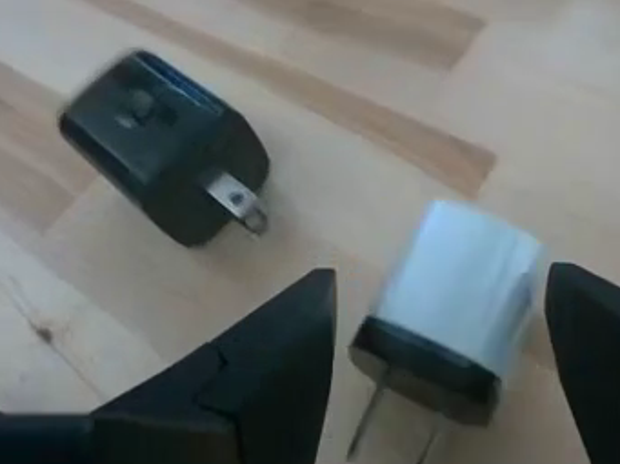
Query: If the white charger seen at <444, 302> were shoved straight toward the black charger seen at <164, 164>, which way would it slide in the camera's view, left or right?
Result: Left
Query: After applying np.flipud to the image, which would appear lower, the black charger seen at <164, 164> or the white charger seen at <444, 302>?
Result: The black charger
